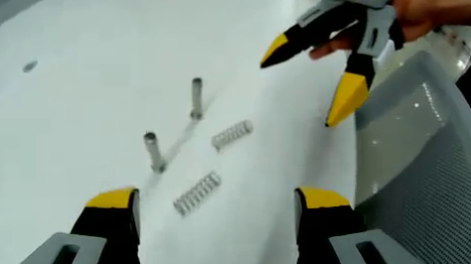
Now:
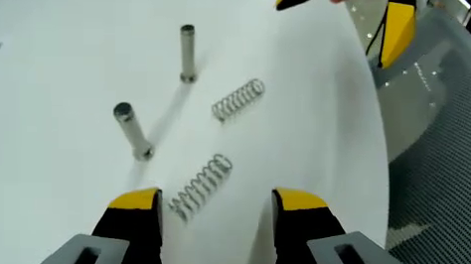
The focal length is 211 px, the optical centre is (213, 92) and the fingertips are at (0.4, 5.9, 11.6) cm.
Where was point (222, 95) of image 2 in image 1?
[220, 130]
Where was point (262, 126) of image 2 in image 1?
[248, 156]
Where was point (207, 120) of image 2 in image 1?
[207, 147]
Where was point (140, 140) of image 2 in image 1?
[158, 158]
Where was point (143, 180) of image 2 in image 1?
[157, 186]
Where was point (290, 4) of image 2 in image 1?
[273, 63]
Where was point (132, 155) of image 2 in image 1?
[150, 168]
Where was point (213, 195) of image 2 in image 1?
[205, 201]
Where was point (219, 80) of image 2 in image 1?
[220, 117]
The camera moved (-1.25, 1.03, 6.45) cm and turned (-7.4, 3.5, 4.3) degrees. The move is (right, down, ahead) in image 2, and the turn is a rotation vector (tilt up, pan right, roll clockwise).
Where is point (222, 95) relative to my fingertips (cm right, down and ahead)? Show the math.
Same point in image 1: (220, 130)
Lens distortion: small
Corrected for the turn = (220, 130) rotated by (7.4, -3.5, -4.3) degrees = (209, 102)
Parallax in x = 209 - 222 = -13 px
Pixels from centre = 209 - 213 = -4 px
Depth = (focal length · move right - pixels from centre · move ahead) / parallax = (211 · (-1.25) - (-4) · 6.45) / (-13) = (-263.75 - (-25.8)) / (-13) = -237.95 / (-13) = 18.3 cm
Right of the camera = (x - centre x) · depth / focal length = (222 - 213) · 18.3 / 211 = 0.8 cm
Down from the camera = (y - centre y) · depth / focal length = (95 - 92) · 18.3 / 211 = 0.3 cm
From the fingertips = (right, down, depth) - fingertips = (0.8, 0.3, 18.3) - (0.4, 5.9, 11.6) = (0.4, -5.6, 6.7) cm
Would closing now pinch that exact spot? no
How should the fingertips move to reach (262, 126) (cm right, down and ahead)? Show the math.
Same point in image 1: (248, 156)
Lens distortion: small
Corrected for the turn = (248, 156) rotated by (7.4, -3.5, -4.3) degrees = (238, 125)
Parallax in x = 238 - 262 = -24 px
Pixels from centre = 238 - 213 = 25 px
Depth = (focal length · move right - pixels from centre · move ahead) / parallax = (211 · (-1.25) - 25 · 6.45) / (-24) = (-263.75 - 161.25) / (-24) = -425 / (-24) = 17.7 cm
Right of the camera ≈ 4.2 cm
Down from the camera ≈ 3.0 cm
From the fingertips = (right, down, depth) - fingertips = (4.2, 3.0, 17.7) - (0.4, 5.9, 11.6) = (3.8, -2.9, 6.1) cm
Would closing now pinch that exact spot? no
